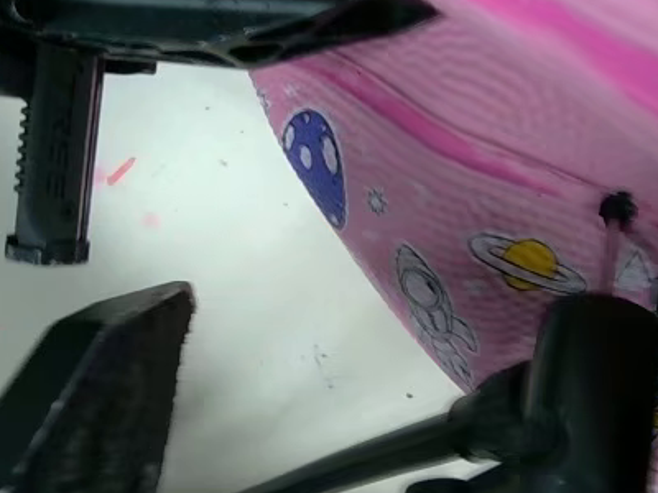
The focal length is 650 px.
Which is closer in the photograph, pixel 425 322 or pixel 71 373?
pixel 71 373

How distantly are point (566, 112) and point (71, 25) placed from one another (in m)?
0.079

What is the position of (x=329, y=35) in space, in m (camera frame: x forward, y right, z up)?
(0.102, 0.000, 0.033)

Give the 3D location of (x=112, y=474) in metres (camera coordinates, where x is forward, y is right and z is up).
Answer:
(0.071, -0.024, -0.025)

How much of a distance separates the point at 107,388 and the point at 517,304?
0.072 m

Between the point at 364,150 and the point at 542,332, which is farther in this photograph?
the point at 364,150

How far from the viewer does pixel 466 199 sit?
0.358 feet

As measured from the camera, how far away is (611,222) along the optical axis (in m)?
0.095

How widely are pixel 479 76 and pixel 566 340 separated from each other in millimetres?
41

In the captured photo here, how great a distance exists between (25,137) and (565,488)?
4.36 inches

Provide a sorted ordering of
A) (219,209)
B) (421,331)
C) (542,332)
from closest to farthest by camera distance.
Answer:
(542,332) → (421,331) → (219,209)

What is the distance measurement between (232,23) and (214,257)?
145 millimetres

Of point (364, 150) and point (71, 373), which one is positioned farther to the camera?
point (364, 150)

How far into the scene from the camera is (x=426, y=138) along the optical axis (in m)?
0.108

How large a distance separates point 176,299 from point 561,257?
6.1 cm

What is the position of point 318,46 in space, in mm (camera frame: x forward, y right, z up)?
(107, -2, 33)

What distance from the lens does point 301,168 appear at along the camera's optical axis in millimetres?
137

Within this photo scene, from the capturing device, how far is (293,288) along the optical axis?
0.226 m

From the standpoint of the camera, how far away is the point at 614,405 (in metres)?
0.076

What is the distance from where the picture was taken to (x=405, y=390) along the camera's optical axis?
0.212 meters

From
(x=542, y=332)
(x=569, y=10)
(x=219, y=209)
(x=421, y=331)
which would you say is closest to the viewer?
(x=569, y=10)

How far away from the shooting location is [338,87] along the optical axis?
0.381 feet

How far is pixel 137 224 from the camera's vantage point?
0.246 metres
